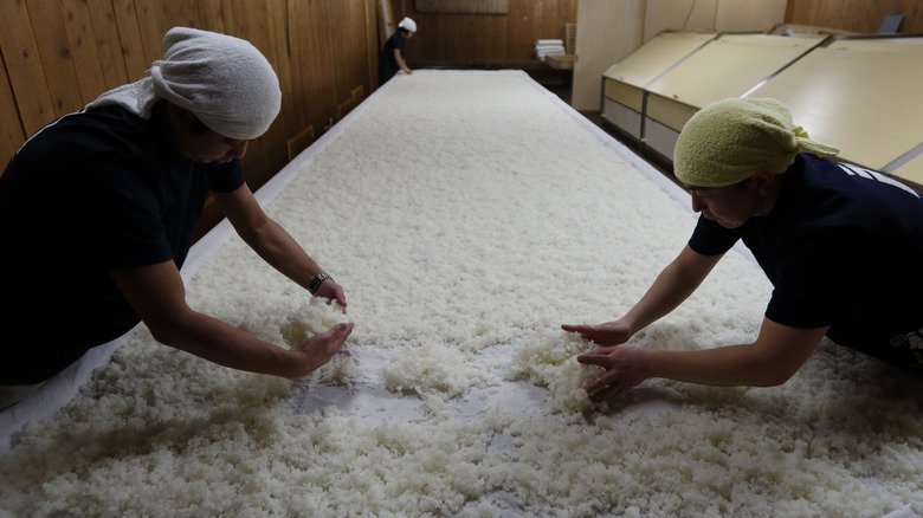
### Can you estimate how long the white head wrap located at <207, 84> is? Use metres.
about 0.37 m

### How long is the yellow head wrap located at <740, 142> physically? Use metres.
about 0.30 m

